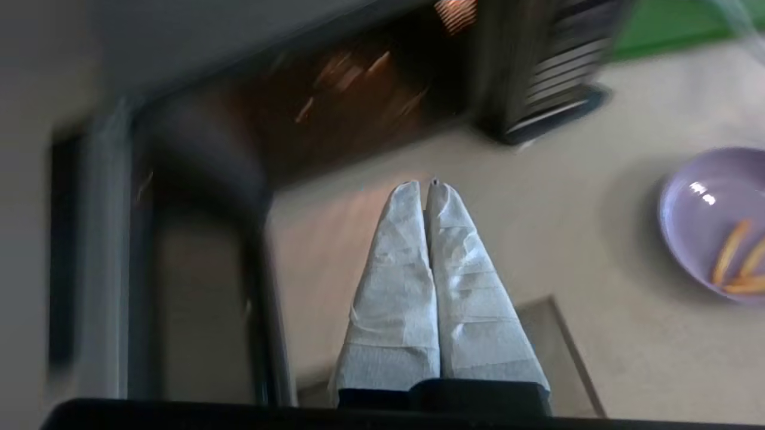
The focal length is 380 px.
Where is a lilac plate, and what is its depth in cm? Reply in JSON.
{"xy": [713, 194], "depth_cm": 47.4}
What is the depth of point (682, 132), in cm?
50.3
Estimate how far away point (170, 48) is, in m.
0.34
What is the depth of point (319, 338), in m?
0.51
